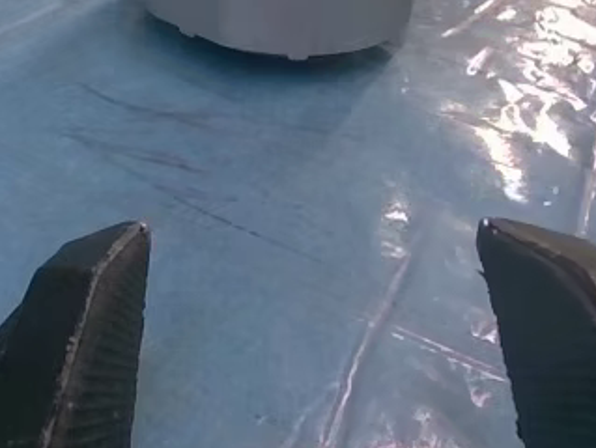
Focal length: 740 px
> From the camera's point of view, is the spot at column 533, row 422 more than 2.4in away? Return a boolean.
True
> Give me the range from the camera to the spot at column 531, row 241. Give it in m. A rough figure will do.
About 0.10m.
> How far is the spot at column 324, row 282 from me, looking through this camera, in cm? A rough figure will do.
About 15cm.
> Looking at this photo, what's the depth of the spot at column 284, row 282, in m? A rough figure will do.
About 0.15m.
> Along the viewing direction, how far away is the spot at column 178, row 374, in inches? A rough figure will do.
About 5in.
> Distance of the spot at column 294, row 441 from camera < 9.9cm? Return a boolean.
False
